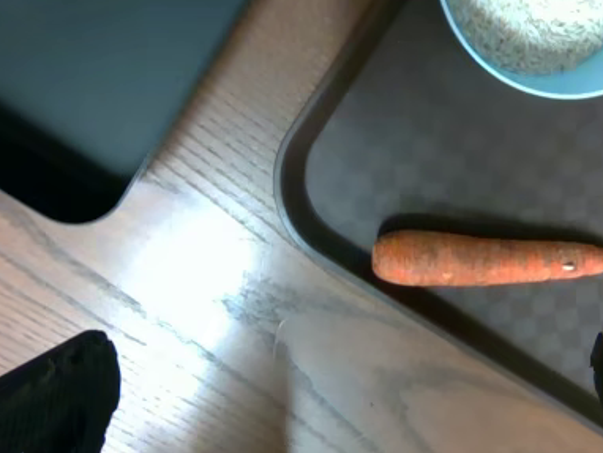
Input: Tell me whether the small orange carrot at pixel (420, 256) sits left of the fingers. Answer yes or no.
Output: No
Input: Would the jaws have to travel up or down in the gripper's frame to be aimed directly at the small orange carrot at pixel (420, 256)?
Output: Down
